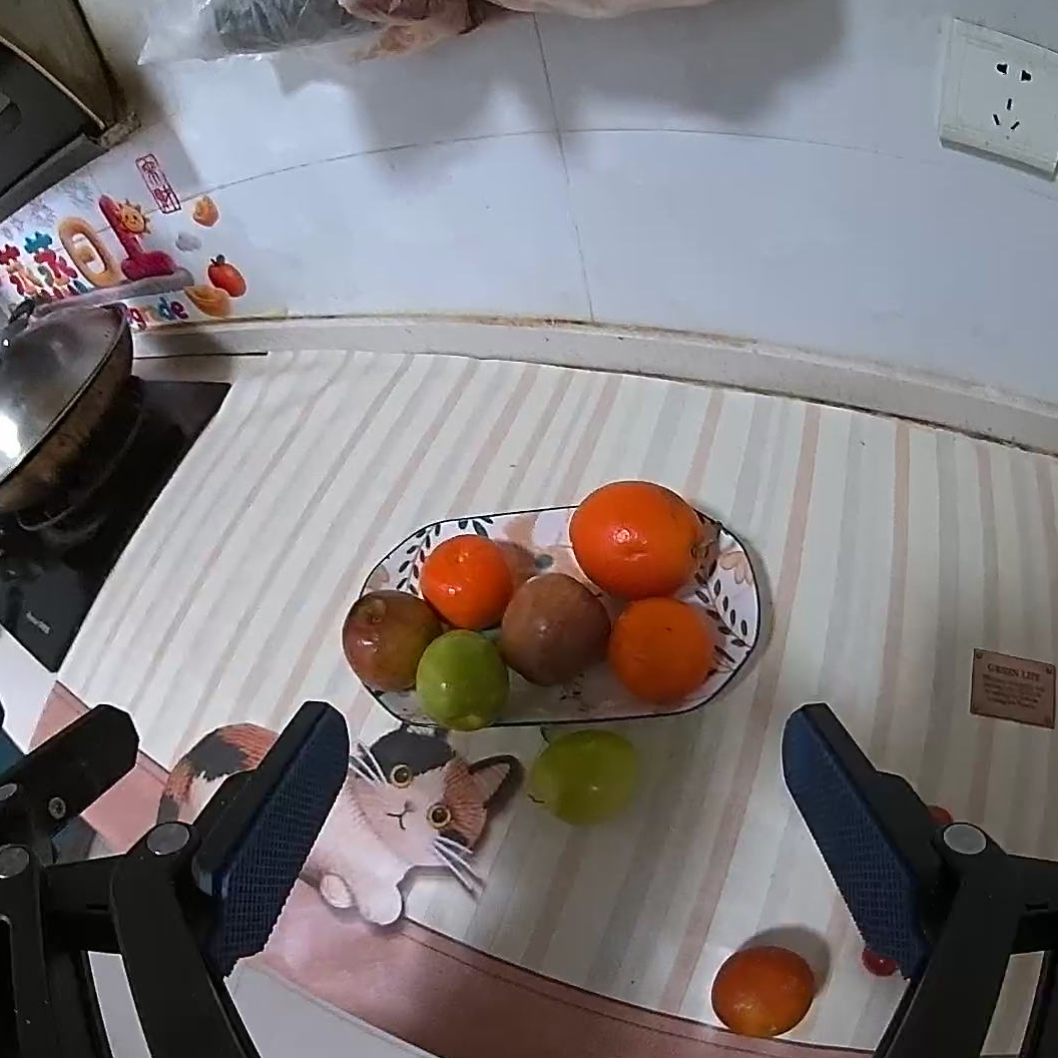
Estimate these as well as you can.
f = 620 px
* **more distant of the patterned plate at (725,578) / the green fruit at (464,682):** the patterned plate
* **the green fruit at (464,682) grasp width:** 5 centimetres
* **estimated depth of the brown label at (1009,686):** 34 centimetres
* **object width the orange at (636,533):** 8 centimetres
